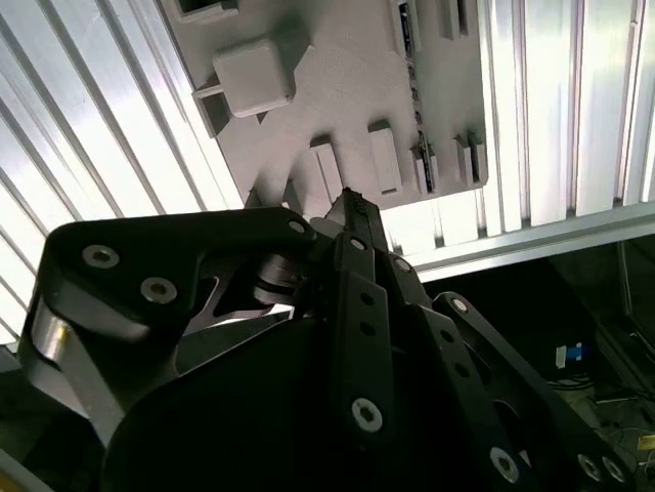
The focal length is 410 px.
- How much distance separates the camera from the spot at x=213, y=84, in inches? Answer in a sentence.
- Along the camera's viewing axis, the spot at x=213, y=84 is 10.7 inches out.
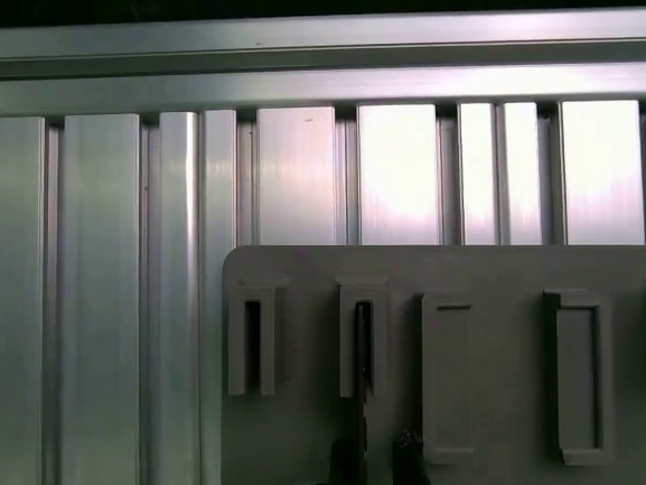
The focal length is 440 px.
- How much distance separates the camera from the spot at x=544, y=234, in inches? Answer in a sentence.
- Along the camera's viewing axis, the spot at x=544, y=234 is 6.8 inches out.
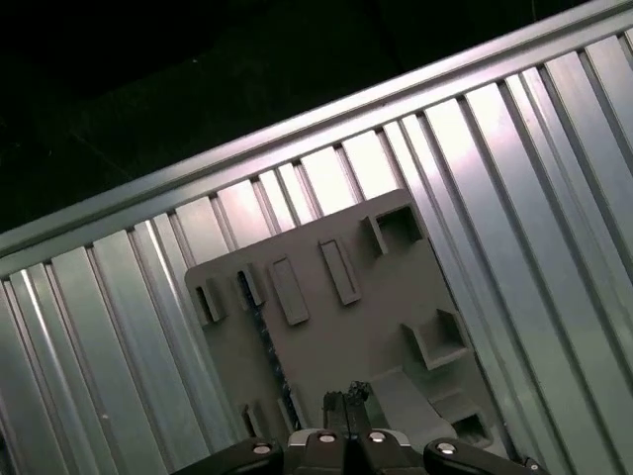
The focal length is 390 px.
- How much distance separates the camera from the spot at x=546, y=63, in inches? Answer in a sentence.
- Along the camera's viewing axis, the spot at x=546, y=63 is 13.8 inches out.
